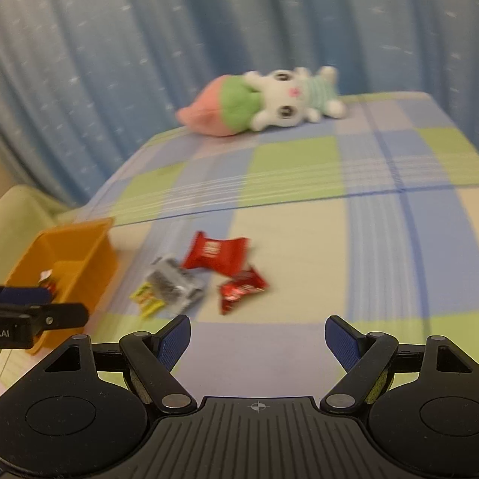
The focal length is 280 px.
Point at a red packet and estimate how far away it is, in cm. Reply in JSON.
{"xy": [222, 256], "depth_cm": 30.2}
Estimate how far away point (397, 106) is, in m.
0.47
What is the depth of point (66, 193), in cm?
114.8
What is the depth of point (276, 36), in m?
0.53
